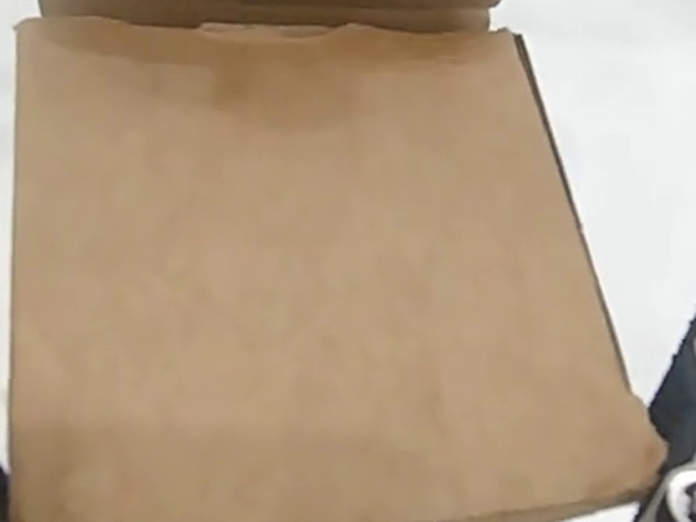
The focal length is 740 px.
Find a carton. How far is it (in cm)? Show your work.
Location: (281, 276)
Edge pixels: (12, 263), (587, 249)
Apparent span = √((587 − 12)² + (263 − 249)²) = 575 px
Physical span ≈ 7.8 cm
Depth = focal length × physical span / apparent span = 740 × 7.8 / 575 = 10.0 cm
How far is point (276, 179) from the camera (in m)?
0.10
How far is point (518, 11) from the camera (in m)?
0.25
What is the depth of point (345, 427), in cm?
8.8
